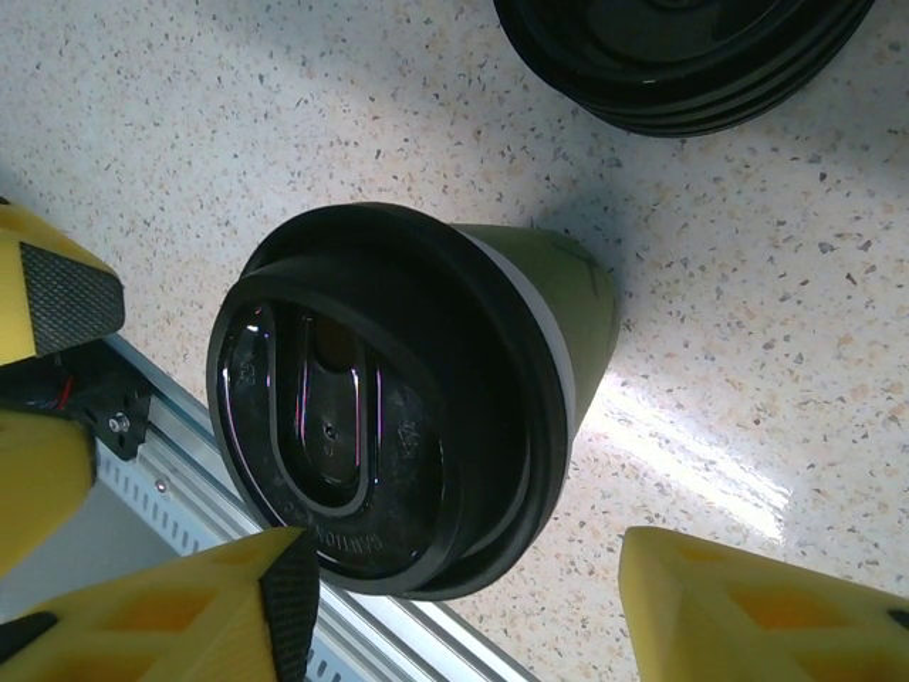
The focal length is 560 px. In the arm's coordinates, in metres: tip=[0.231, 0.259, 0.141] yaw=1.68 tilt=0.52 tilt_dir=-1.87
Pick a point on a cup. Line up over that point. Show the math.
Cup: pixel (399, 412)
Going straight down, the gripper lands at: (487, 525)
Offset right in the image ≈ -0.017 m
Offset up in the image ≈ 0.020 m
Image right, in the arm's axes = (cos(yaw), sin(yaw)) = (cos(1.68), sin(1.68)) = (-0.109, 0.994)
Image up, in the arm's axes = (-sin(yaw), cos(yaw)) = (-0.994, -0.109)
Move = offset right * image right + offset up * image up = -0.017 * (-0.109, 0.994) + 0.020 * (-0.994, -0.109) = (-0.018, -0.019) m
Goal = tip + move = (0.231, 0.259) + (-0.018, -0.019) = (0.213, 0.240) m
Length of the move = sqrt((-0.018)^2 + (-0.019)^2) = 0.026 m
Lined up to begin with (within 0.02 m)? 0.026 >= 0.02, so no
